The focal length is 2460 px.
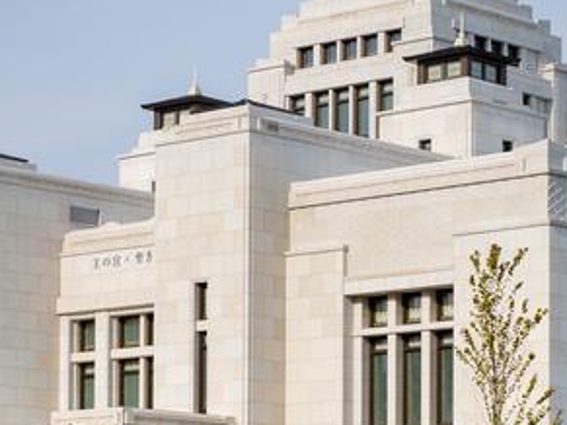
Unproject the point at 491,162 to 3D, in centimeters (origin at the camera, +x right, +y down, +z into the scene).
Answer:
(509, -121, 6012)

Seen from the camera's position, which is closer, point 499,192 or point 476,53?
point 499,192

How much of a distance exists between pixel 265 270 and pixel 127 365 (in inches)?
244

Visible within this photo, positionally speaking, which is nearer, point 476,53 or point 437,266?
point 437,266

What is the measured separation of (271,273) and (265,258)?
0.48 metres

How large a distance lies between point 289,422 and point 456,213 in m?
7.86

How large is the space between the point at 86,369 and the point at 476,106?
623 inches

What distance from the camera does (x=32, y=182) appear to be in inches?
2763

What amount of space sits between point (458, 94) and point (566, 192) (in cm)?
1910

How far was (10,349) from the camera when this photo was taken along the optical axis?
6864 centimetres

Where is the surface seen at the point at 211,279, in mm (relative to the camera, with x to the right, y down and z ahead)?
(-1891, 1762, 64727)

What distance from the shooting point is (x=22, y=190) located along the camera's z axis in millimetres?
69930

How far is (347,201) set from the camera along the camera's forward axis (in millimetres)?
63798

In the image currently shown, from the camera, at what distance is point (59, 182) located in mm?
70918

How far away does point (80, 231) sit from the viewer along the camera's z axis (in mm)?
70898

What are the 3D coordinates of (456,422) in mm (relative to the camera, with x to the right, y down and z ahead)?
(4180, 5045, 59549)

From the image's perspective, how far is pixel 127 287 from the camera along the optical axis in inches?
2690

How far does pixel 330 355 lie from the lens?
6352 cm

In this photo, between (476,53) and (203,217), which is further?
(476,53)

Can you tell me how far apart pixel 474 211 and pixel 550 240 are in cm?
291

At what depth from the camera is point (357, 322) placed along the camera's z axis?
63303 mm
